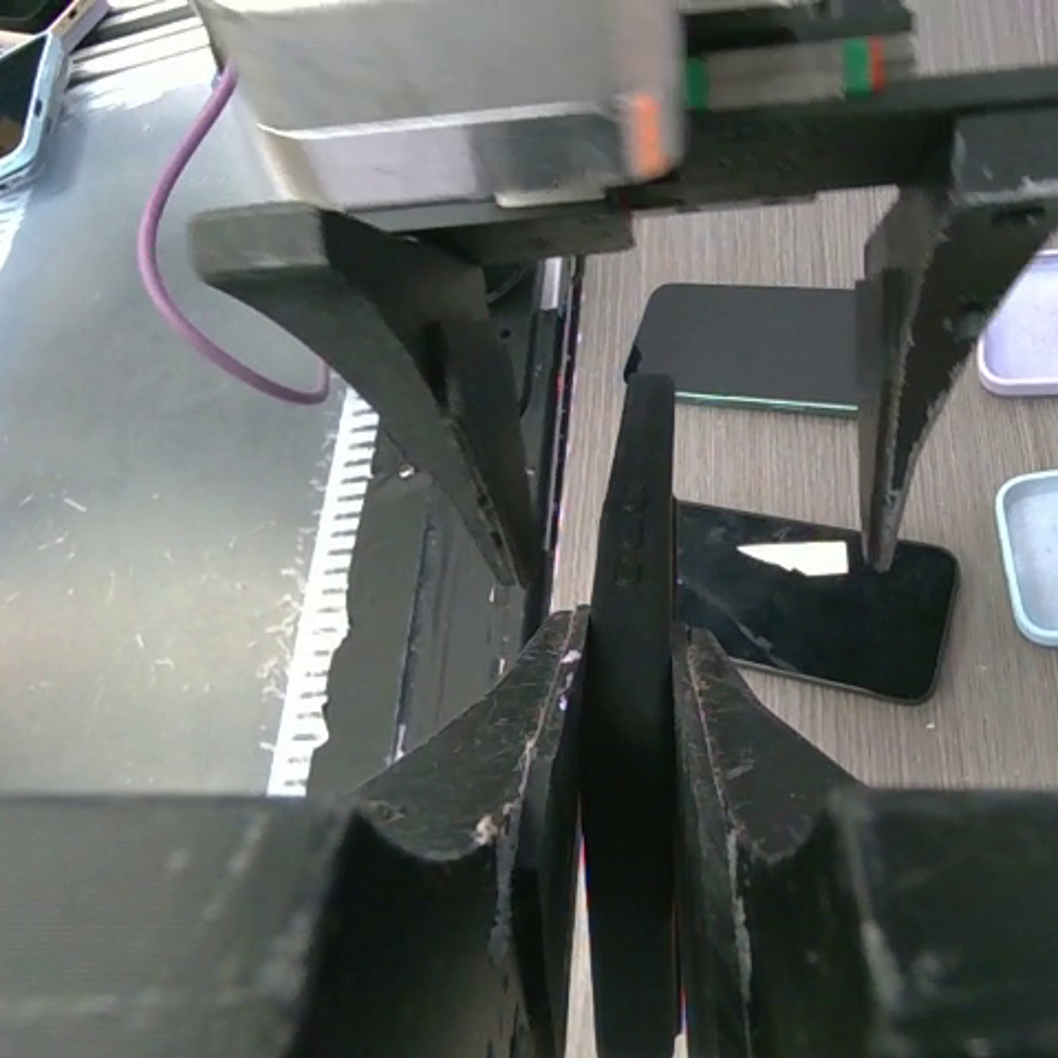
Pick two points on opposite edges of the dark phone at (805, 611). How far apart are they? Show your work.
Actual size ≈ 6.8 cm
Opposite edges: (793, 673), (822, 528)
Size in the image = √((822 - 793)² + (673 - 528)²) = 148 px
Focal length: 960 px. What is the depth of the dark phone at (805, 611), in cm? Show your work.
Depth = focal length × actual size / size in the image = 960 × 6.8 / 148 = 44.1 cm
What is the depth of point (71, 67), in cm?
81.2
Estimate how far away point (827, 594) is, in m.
0.417
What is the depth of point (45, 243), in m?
0.710
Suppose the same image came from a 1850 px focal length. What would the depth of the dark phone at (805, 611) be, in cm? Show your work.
Depth = focal length × actual size / size in the image = 1850 × 6.8 / 148 = 85.0 cm
